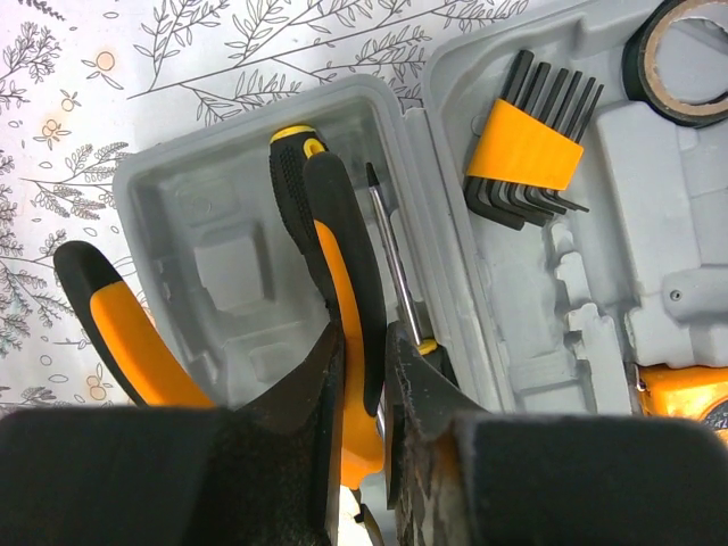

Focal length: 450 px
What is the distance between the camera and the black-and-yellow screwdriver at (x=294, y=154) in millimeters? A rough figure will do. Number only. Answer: 161
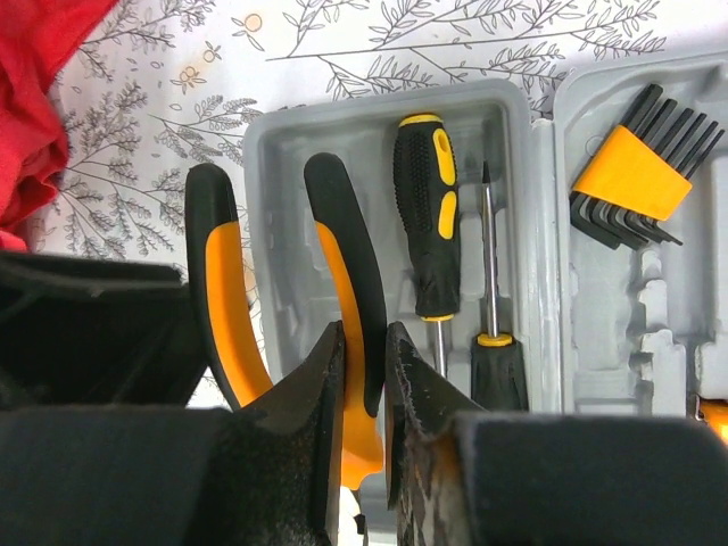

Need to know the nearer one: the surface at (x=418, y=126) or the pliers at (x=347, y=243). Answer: pliers at (x=347, y=243)
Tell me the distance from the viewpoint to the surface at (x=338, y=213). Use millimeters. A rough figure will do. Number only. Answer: 126
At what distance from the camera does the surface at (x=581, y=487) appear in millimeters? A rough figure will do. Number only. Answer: 31
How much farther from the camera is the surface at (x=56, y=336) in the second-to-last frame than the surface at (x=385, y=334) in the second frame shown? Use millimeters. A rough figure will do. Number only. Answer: 86
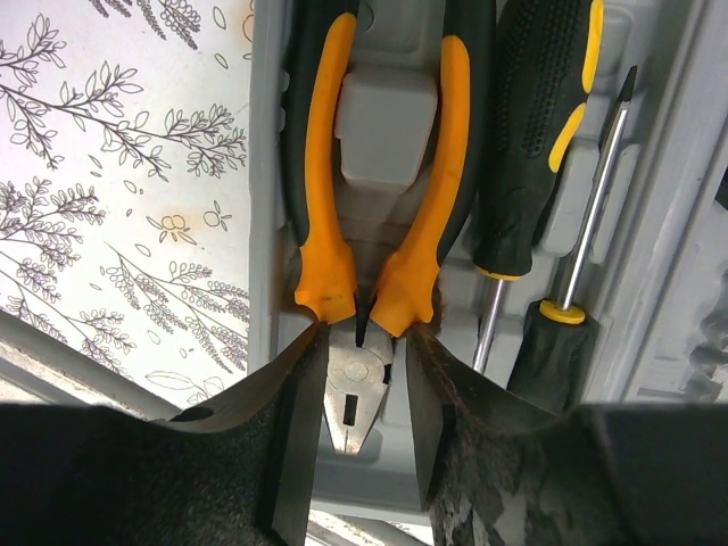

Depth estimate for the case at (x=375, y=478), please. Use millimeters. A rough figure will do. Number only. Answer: 196
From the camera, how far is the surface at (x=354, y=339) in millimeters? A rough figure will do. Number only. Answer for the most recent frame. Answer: 155
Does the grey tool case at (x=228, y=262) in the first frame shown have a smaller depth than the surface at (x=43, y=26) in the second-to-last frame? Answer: Yes
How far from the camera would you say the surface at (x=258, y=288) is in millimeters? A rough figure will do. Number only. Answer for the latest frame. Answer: 149
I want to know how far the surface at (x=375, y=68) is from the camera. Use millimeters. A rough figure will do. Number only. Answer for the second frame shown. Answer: 200
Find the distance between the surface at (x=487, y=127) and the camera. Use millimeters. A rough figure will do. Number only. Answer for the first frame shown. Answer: 164
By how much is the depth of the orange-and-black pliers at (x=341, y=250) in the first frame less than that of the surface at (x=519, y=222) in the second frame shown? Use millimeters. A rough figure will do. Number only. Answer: 48
